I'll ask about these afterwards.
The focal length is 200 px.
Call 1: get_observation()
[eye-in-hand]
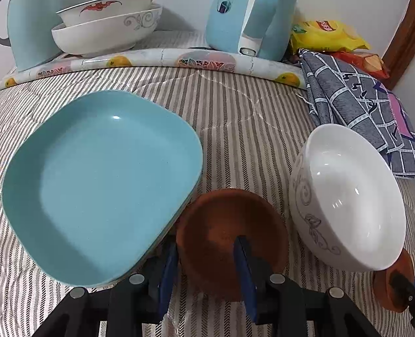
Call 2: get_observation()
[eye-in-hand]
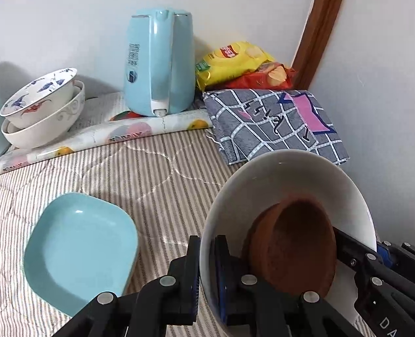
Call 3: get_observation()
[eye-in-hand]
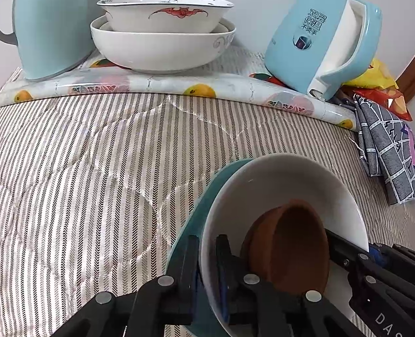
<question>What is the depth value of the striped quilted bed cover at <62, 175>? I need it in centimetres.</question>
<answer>15.7 cm</answer>
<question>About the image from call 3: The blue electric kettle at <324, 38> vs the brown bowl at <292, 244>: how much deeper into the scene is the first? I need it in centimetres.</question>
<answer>8.9 cm</answer>
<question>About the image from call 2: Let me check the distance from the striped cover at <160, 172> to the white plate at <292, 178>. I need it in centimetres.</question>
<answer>21.7 cm</answer>
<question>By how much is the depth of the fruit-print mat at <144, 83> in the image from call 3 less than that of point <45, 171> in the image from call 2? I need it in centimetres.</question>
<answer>5.9 cm</answer>
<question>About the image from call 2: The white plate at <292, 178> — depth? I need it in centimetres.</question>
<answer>13.1 cm</answer>
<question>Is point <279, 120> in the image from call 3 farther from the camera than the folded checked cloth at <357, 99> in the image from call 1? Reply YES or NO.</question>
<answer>YES</answer>
